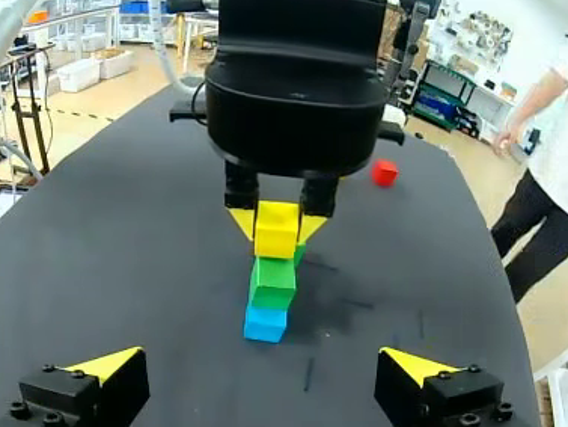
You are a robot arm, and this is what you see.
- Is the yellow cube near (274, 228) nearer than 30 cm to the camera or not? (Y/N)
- Y
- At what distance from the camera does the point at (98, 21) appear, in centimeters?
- 310.2 cm
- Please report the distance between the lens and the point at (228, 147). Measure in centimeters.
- 10.9 cm
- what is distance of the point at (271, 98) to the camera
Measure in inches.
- 3.7 in
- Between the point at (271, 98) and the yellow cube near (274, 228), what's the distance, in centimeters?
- 13.8 cm
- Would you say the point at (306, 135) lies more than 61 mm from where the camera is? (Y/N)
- Y
